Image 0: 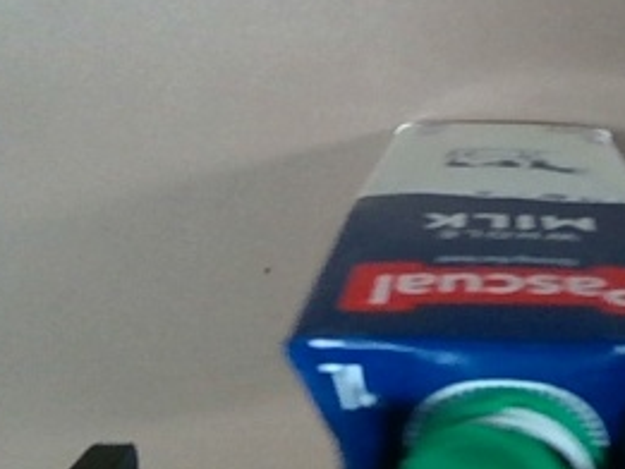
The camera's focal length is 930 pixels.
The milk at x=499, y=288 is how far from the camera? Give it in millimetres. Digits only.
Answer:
161
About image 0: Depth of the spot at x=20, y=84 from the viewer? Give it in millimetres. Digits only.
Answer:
349
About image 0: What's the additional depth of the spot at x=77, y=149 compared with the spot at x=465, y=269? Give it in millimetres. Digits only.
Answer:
180
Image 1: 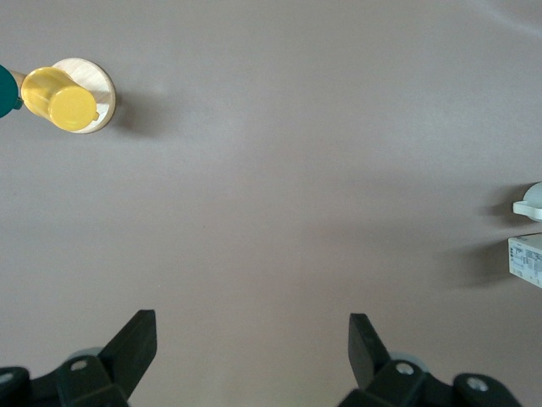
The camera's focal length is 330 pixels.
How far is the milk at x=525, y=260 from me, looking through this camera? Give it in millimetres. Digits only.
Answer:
585
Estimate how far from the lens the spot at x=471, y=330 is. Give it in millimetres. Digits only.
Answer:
659
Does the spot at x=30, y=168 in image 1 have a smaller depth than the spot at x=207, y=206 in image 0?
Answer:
no
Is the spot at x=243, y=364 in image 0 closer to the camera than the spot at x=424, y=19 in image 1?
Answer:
yes
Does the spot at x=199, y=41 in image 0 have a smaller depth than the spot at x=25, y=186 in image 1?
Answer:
yes
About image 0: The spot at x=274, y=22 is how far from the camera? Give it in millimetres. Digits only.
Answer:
324
